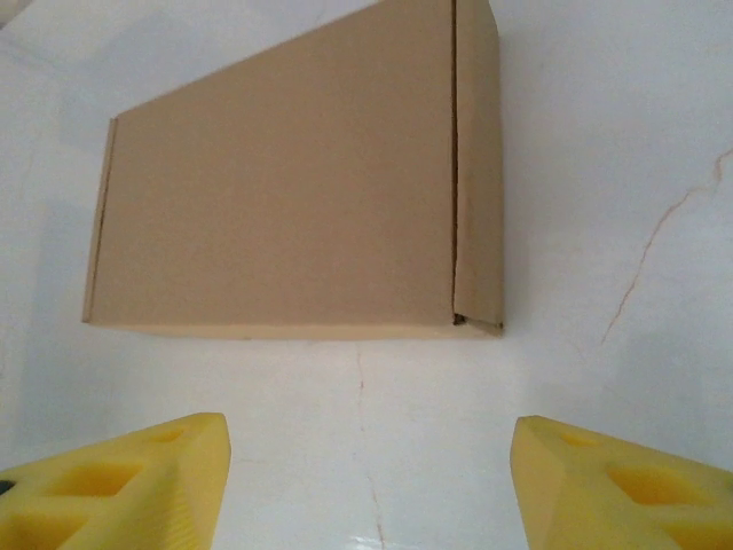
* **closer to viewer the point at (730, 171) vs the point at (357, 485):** the point at (730, 171)
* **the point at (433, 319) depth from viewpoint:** 16.6 centimeters
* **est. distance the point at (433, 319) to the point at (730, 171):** 13.3 centimeters
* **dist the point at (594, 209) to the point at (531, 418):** 14.5 centimeters
